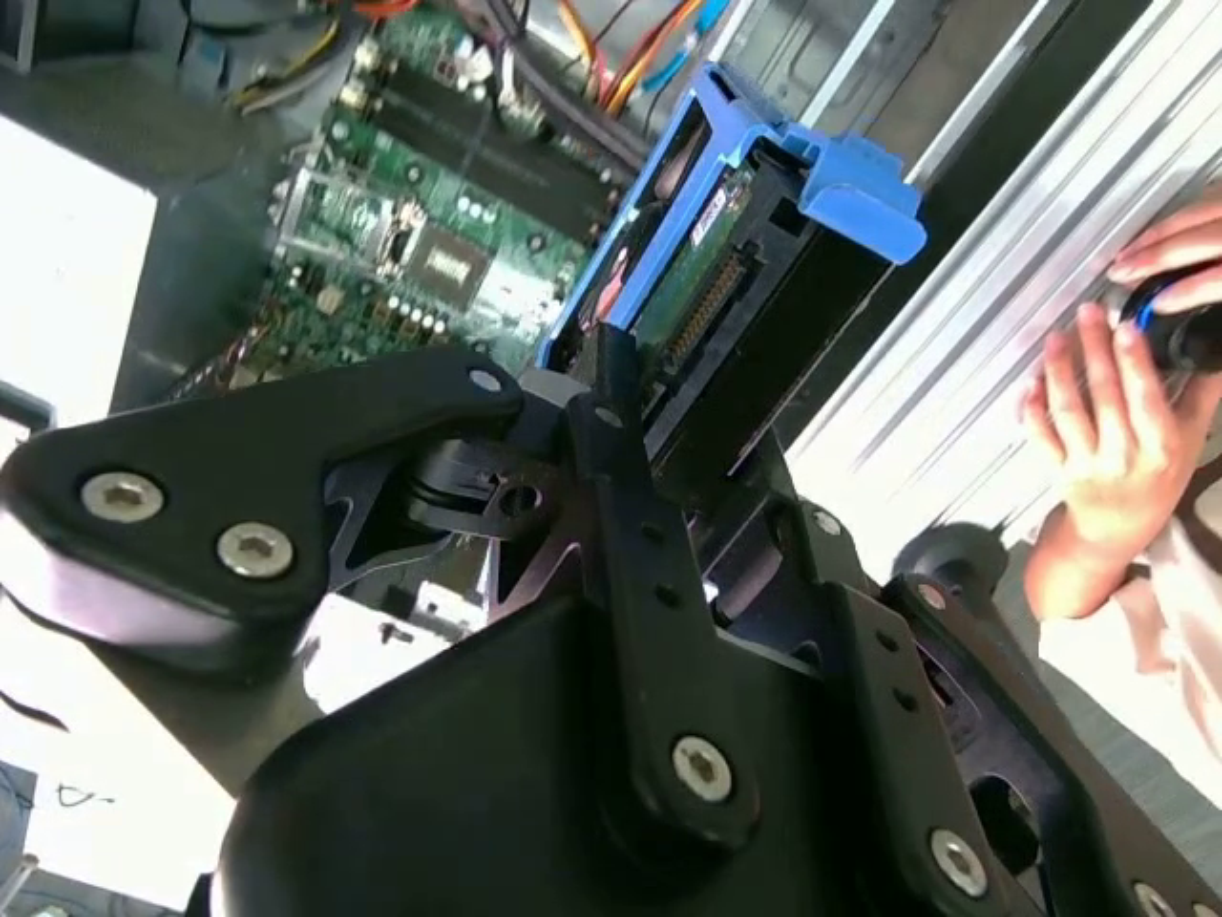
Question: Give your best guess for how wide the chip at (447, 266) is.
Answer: Approximately 42 millimetres

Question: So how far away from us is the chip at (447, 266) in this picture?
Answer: Approximately 432 millimetres

